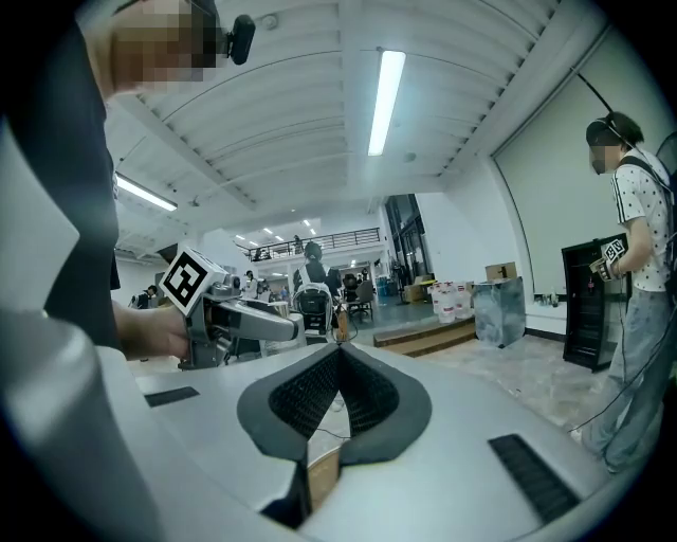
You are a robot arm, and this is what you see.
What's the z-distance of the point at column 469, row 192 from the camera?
Roughly 7.2 feet.
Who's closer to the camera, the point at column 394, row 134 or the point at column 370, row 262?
The point at column 394, row 134.
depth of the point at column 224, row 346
Roughly 0.5 feet.
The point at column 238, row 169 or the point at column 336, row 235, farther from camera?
The point at column 336, row 235.
